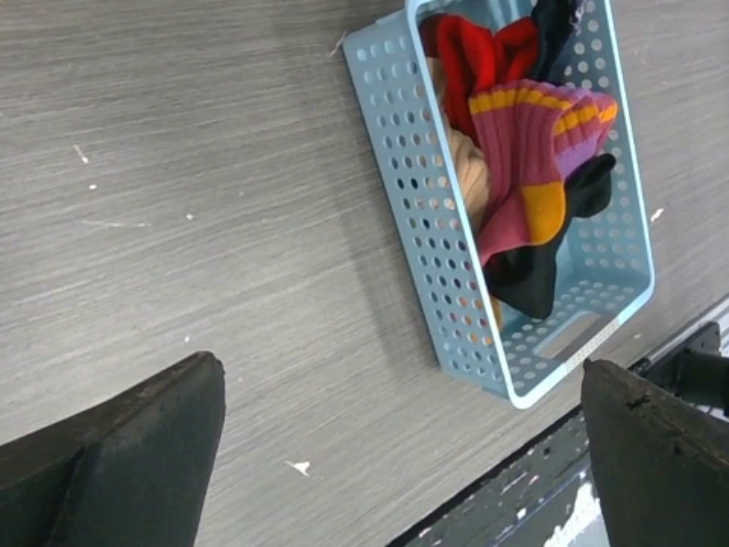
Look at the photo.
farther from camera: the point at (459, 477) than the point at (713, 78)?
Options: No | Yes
No

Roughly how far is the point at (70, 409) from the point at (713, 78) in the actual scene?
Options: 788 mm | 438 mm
788 mm

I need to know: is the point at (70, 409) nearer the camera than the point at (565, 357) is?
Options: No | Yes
Yes

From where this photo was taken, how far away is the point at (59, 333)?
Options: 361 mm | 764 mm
361 mm

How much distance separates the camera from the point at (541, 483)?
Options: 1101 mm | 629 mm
629 mm

